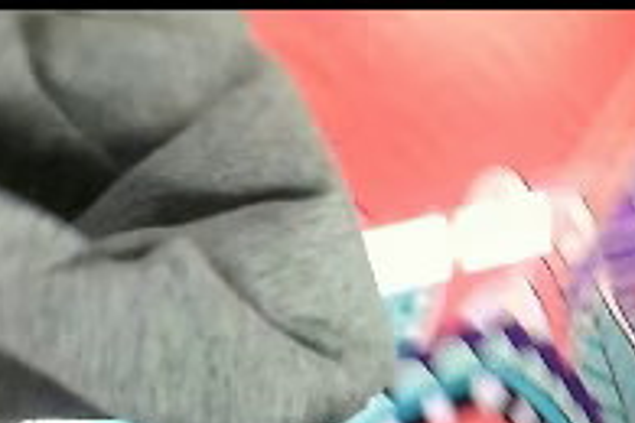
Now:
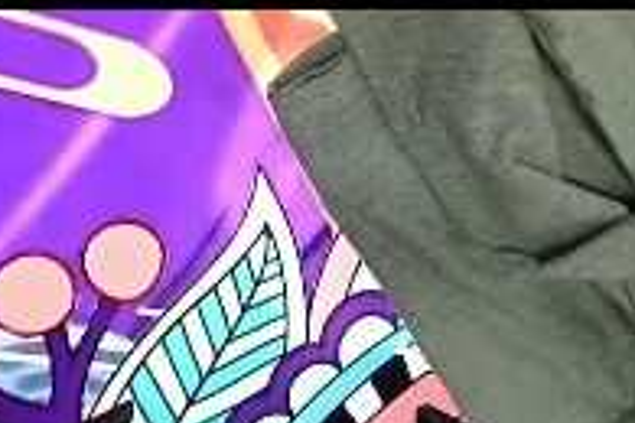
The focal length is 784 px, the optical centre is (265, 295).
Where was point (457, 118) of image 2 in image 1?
out of view
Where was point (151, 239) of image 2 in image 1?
out of view
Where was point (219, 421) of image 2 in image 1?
out of view
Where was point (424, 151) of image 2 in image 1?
out of view
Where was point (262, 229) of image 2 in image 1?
out of view
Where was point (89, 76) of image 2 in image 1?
out of view
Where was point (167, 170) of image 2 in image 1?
out of view
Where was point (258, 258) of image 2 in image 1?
out of view
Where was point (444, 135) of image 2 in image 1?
out of view
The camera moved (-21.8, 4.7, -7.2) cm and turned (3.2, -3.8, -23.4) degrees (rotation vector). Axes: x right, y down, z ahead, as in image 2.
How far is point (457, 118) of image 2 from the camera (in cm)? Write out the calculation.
Same point in image 1: out of view, so can't triangulate
Depth by eye ≈ 30.0 cm
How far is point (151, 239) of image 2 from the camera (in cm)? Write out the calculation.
Same point in image 1: out of view, so can't triangulate
Depth by eye ≈ 31.4 cm
